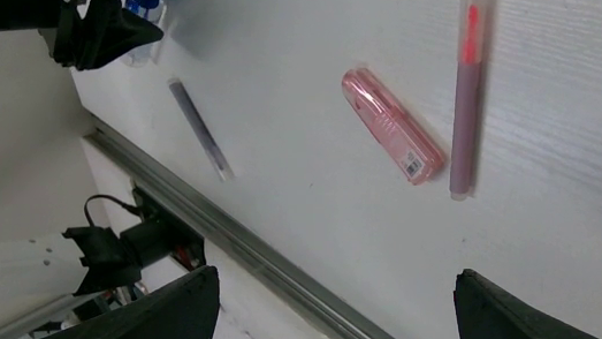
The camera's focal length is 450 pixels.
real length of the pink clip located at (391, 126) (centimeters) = 8.5
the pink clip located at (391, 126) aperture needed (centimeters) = 2.6
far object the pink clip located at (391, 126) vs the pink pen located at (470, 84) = pink clip
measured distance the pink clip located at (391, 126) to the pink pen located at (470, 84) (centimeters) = 6.0
